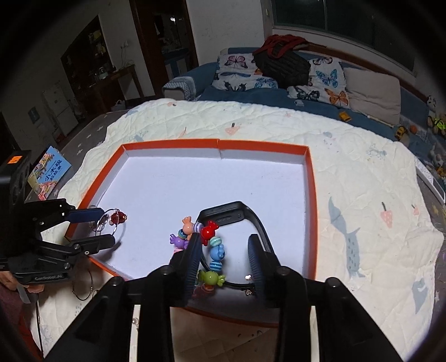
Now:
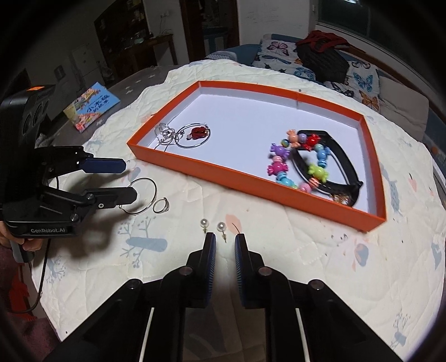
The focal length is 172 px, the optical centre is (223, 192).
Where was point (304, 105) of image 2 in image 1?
[228, 152]
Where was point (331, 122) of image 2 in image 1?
[267, 165]
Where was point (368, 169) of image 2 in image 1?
[308, 233]
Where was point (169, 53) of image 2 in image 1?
[133, 84]
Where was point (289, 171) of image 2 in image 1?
hidden
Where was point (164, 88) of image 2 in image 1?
[102, 151]
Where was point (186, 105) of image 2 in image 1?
[113, 177]
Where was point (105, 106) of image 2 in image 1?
[59, 173]
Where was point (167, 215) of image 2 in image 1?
hidden
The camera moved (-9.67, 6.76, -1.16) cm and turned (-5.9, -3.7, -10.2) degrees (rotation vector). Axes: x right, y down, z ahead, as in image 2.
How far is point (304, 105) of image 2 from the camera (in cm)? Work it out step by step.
In image 1: (228, 152)
Lens distortion: too large to triangulate
Depth ≈ 22.6 cm
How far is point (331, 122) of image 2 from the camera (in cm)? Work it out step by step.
In image 1: (267, 165)
Lens distortion: too large to triangulate
Depth ≈ 21.4 cm
